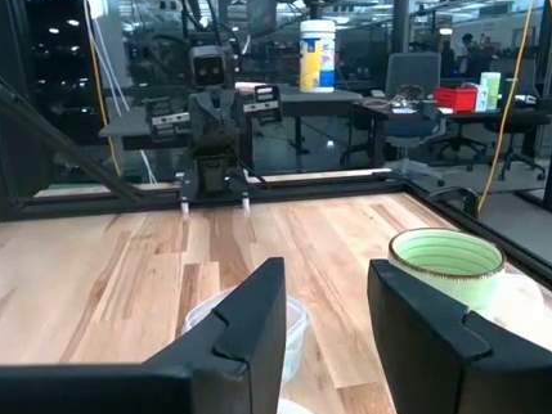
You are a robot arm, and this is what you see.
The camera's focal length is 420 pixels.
Q: Which one's nearer, the green cup located at (445, 260) or the spot at (372, 142)?
A: The green cup located at (445, 260).
Q: How far off is the spot at (174, 325) from whoever took this picture?
A: 0.42 m.
Q: Report the depth value at the spot at (98, 32).
A: 3.35 m.
